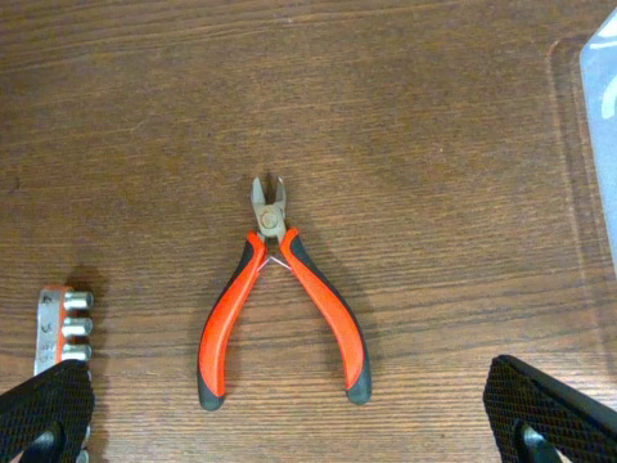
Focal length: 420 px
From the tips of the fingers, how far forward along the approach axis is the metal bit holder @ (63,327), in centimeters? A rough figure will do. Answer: 9 cm from the fingertips.
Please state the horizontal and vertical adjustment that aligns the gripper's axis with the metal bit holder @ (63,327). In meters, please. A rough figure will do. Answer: Go 0.11 m to the left and 0.05 m down.
